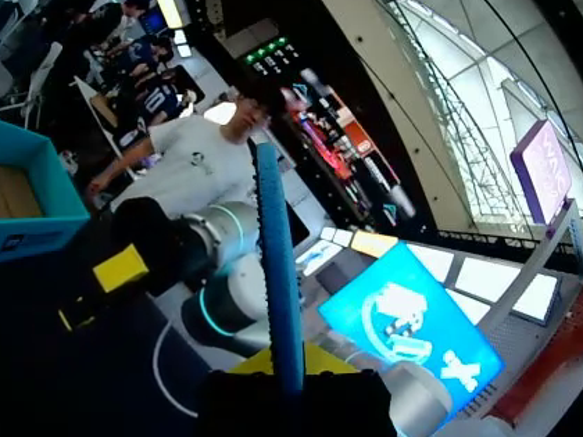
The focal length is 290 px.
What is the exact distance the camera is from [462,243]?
5.018 meters

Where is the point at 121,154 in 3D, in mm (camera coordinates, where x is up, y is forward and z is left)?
(461, 1801, 1205)

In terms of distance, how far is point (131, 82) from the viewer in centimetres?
265.2

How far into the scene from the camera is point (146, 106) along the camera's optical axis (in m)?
2.792

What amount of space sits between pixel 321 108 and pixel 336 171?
4.687 ft

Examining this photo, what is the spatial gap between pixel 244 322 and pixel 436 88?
18.868 feet

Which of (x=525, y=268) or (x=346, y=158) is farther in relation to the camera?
(x=346, y=158)

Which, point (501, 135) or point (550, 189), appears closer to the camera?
point (550, 189)

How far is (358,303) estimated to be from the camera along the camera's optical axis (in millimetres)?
1577

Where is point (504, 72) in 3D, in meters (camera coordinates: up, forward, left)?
(2.298, 3.225, -3.250)

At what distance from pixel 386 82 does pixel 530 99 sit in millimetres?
2921

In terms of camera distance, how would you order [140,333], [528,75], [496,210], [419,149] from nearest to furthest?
[140,333] < [528,75] < [496,210] < [419,149]

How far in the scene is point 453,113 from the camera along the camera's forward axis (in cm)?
465.8

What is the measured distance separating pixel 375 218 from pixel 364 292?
5129mm

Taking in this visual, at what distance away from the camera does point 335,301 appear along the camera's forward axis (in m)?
1.614

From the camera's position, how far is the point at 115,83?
231.7 centimetres

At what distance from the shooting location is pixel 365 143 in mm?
6200
